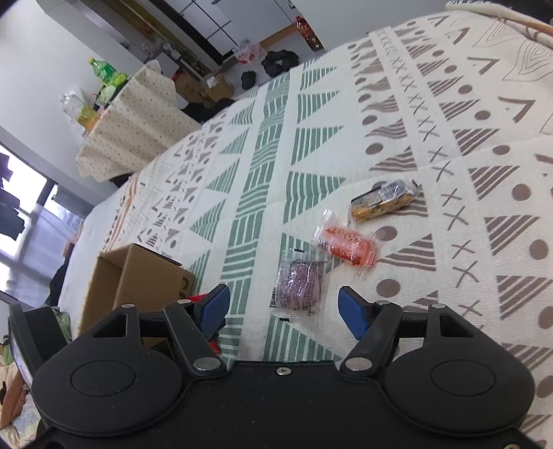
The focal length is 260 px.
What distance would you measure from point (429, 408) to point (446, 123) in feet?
0.799

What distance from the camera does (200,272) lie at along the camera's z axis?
12.30 inches

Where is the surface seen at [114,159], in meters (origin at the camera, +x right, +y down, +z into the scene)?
(-0.640, -0.254, 0.804)

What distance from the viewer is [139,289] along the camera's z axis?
0.230m

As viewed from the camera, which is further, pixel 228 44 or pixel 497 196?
pixel 228 44

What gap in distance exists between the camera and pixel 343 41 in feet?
3.631

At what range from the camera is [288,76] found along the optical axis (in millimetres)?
438

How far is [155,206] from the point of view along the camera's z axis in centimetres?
54.4

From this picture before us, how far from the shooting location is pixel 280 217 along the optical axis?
0.274m

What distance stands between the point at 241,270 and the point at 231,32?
10.603ft

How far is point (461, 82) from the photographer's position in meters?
0.197

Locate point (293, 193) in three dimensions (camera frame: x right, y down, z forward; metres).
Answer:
(0.011, -0.036, 0.279)

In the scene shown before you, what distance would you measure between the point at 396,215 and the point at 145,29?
3.551 metres

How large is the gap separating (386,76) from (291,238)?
0.244m

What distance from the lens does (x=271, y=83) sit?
1.539 feet

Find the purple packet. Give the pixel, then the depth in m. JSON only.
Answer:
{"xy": [301, 285], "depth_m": 0.198}

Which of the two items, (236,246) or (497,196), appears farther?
(236,246)
